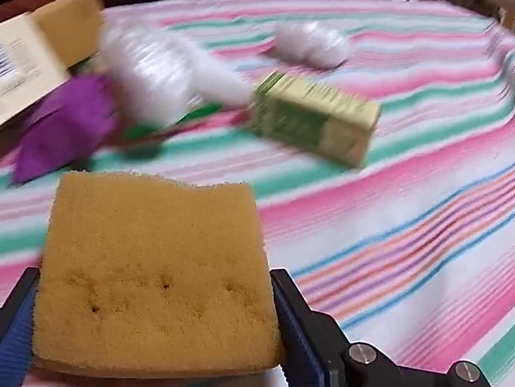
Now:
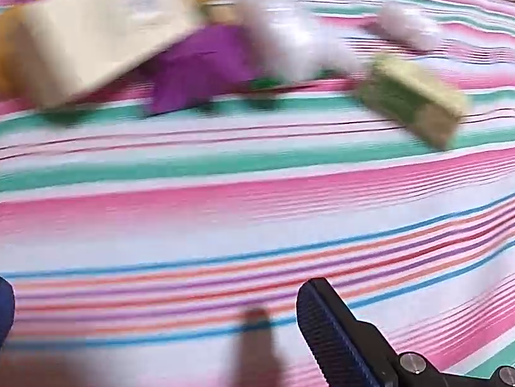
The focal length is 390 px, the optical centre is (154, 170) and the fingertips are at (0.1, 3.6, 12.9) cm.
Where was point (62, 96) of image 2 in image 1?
out of view
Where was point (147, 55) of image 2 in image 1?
[9, 120]
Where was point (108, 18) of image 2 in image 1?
out of view
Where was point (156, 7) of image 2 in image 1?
[16, 68]
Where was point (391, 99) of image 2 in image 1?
[288, 123]
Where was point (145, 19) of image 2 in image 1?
[6, 82]
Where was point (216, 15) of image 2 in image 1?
[92, 66]
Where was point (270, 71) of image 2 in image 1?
[139, 117]
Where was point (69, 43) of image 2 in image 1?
out of view
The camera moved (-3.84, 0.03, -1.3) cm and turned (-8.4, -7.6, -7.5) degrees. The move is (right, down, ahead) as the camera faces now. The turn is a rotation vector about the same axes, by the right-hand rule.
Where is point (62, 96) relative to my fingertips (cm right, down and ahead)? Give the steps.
In image 1: out of view, so can't triangulate
Estimated depth ≈ 18.7 cm
Right of the camera ≈ -4.6 cm
Down from the camera ≈ -3.7 cm
From the fingertips = (right, down, depth) - fingertips = (-4.6, -3.7, 18.7) - (0.1, 3.6, 12.9) = (-4.7, -7.3, 5.8) cm
Would closing now pinch that exact spot? no
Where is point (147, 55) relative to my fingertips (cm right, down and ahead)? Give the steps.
In image 1: (9, 120)
Lens distortion: too large to triangulate
Estimated depth ≈ 20.2 cm
Right of the camera = (x - centre x) · depth / focal length = (147 - 154) · 20.2 / 390 = -0.4 cm
Down from the camera = (y - centre y) · depth / focal length = (55 - 170) · 20.2 / 390 = -6.0 cm
From the fingertips = (right, down, depth) - fingertips = (-0.4, -6.0, 20.2) - (0.1, 3.6, 12.9) = (-0.5, -9.6, 7.3) cm
Would closing now pinch that exact spot? no
